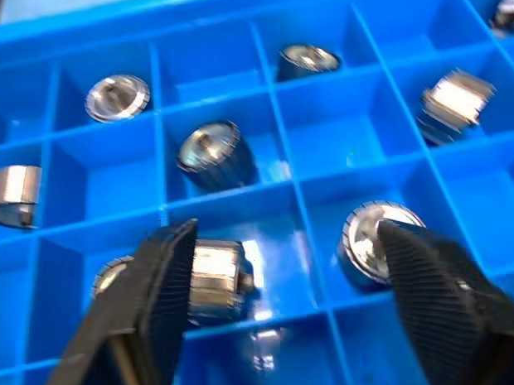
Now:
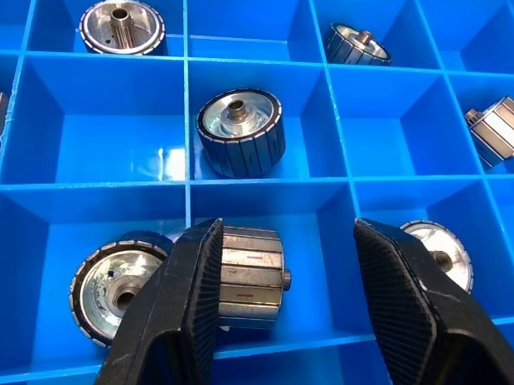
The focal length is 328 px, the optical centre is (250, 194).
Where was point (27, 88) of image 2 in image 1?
[54, 159]
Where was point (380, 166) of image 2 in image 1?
[349, 160]
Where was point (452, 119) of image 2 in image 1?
[395, 107]
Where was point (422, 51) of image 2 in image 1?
[366, 51]
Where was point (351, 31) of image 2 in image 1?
[302, 48]
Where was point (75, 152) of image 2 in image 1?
[98, 198]
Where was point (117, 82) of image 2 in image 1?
[116, 140]
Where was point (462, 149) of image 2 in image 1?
[406, 132]
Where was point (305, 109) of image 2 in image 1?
[271, 126]
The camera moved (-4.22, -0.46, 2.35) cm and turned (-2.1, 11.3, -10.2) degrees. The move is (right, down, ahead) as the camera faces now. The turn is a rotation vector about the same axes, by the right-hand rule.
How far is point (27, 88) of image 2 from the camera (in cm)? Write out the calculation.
Match in image 1: (54, 159)
Lens distortion: small
Without the rotation = (54, 159) rotated by (2.1, -11.3, 10.2) degrees = (-36, 94)
Parallax in x = -36 - 27 = -63 px
Pixels from centre = -36 - 250 = -286 px
Depth = (focal length * move right - pixels from centre * move ahead) / parallax = (328 * (-4.22) - (-286) * 2.35) / (-63) = (-1384.16 - (-672.1)) / (-63) = -712.06 / (-63) = 11.3 cm
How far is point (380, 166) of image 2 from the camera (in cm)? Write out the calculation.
Match in image 1: (349, 160)
Lens distortion: small
Without the rotation = (349, 160) rotated by (2.1, -11.3, 10.2) degrees = (287, 161)
Parallax in x = 287 - 380 = -93 px
Pixels from centre = 287 - 250 = 37 px
Depth = (focal length * move right - pixels from centre * move ahead) / parallax = (328 * (-4.22) - 37 * 2.35) / (-93) = (-1384.16 - 86.95) / (-93) = -1471.11 / (-93) = 15.8 cm
